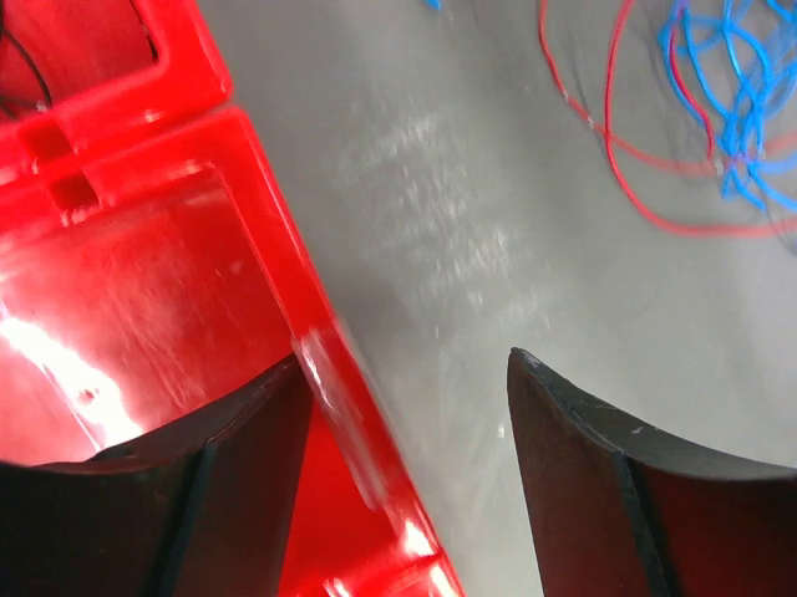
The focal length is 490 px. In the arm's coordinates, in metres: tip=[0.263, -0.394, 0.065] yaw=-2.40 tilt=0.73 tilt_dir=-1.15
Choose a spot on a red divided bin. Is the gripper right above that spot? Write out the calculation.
Red divided bin: at (158, 280)
Where the gripper would land: (376, 326)
Error right in the picture ≈ -0.077 m
Error up in the picture ≈ 0.022 m
Picture right, in the arm's axes = (cos(yaw), sin(yaw)) = (cos(-2.40), sin(-2.40)) = (-0.737, -0.675)
Picture up, in the arm's axes = (-sin(yaw), cos(yaw)) = (0.675, -0.737)
Move = error right × picture right + error up × picture up = -0.077 × (-0.737, -0.675) + 0.022 × (0.675, -0.737) = (0.072, 0.036) m
Goal = tip + move = (0.263, -0.394) + (0.072, 0.036) = (0.335, -0.358) m
Distance to move = √(0.072² + 0.036²) = 0.080 m
Lined up (within 0.02 m)? 0.080 ≥ 0.02, so no
